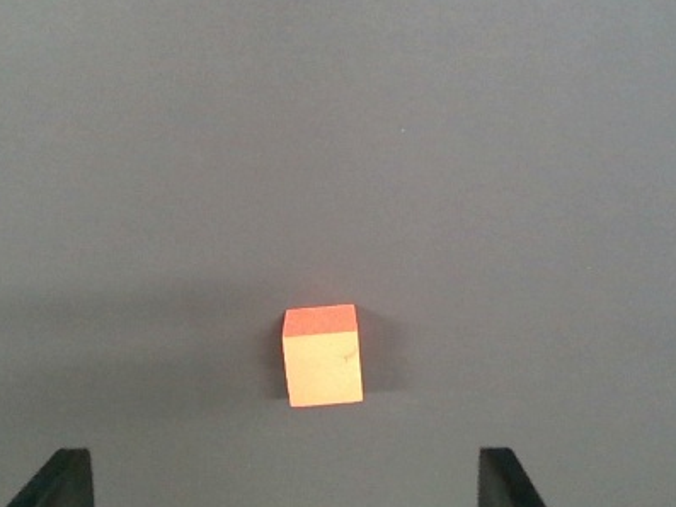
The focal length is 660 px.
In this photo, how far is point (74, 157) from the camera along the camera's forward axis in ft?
1.74

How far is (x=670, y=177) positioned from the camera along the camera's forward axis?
547mm

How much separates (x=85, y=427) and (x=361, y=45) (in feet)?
1.37

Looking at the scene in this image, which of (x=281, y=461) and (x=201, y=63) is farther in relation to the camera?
(x=281, y=461)

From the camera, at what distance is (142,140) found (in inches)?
20.73

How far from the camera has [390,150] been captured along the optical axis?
1.755ft

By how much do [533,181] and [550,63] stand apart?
9.4 centimetres

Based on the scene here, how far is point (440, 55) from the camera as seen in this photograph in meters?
0.51

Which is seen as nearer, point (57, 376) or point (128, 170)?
point (128, 170)

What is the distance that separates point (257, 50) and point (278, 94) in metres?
0.04

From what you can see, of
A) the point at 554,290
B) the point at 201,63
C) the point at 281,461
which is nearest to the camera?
the point at 201,63

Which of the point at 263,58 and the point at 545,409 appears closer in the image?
the point at 263,58

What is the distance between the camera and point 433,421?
607mm

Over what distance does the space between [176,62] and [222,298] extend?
0.656ft

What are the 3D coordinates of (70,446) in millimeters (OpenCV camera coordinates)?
(-248, 180, 605)

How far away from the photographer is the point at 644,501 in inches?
25.04

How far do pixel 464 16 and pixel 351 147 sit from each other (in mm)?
133

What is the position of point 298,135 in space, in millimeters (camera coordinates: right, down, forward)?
(-32, -95, 529)

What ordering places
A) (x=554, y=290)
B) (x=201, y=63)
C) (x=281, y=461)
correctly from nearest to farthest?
1. (x=201, y=63)
2. (x=554, y=290)
3. (x=281, y=461)

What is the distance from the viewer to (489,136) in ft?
1.75

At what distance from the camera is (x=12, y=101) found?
1.690ft

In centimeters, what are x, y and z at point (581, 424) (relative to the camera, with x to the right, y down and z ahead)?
(22.2, 15.6, 61.1)

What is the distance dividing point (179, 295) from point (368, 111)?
0.22 m
